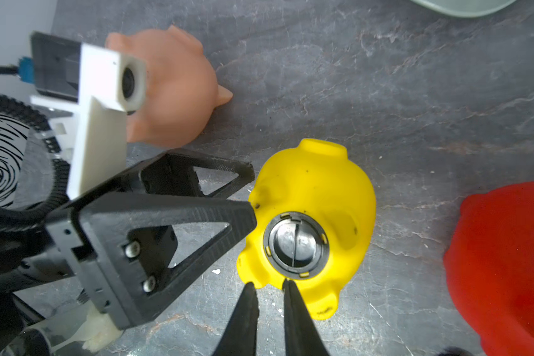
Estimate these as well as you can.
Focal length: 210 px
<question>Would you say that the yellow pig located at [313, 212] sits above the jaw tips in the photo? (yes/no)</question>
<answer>Yes.</answer>
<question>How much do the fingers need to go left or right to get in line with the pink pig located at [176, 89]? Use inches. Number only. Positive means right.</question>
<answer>-4</answer>
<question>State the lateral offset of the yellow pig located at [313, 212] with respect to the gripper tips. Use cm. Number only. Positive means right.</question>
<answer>3</answer>
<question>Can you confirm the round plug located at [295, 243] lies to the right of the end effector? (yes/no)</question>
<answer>Yes.</answer>
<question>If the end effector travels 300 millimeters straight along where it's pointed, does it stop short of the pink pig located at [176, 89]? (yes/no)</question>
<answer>No.</answer>
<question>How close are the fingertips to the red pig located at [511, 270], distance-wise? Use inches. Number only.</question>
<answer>5</answer>
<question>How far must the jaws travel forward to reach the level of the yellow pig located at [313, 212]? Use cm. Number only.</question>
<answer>5</answer>
